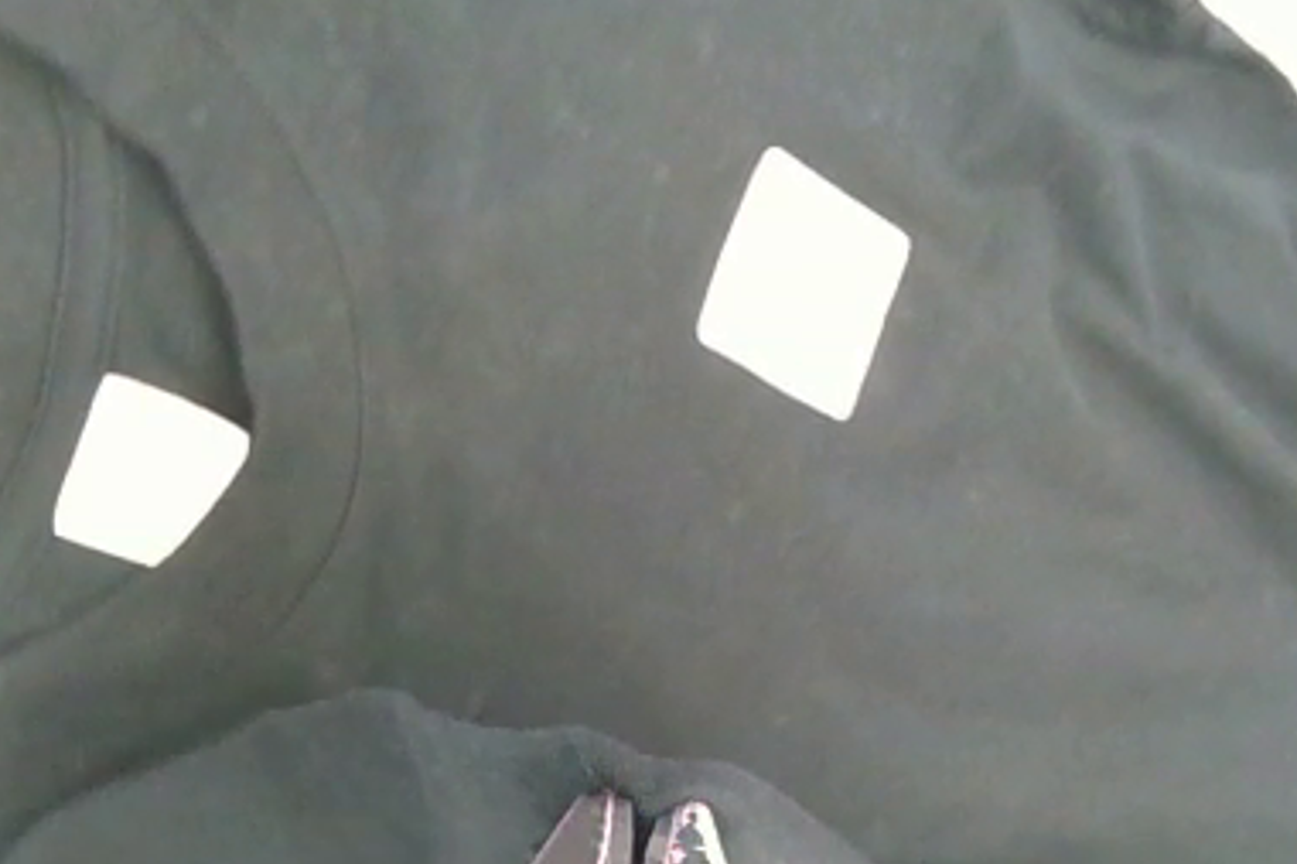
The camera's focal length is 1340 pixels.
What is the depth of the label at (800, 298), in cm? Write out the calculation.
True size ~ 5.3 cm
Opposite edges: (765, 381), (846, 193)
Apparent size = sqrt((846 - 765)**2 + (381 - 193)**2) = 205 px
Depth = focal length * true size / apparent size = 1340 * 5.3 / 205 = 34.6 cm
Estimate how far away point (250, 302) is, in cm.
26.7
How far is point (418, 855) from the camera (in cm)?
28.3
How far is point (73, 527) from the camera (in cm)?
25.6
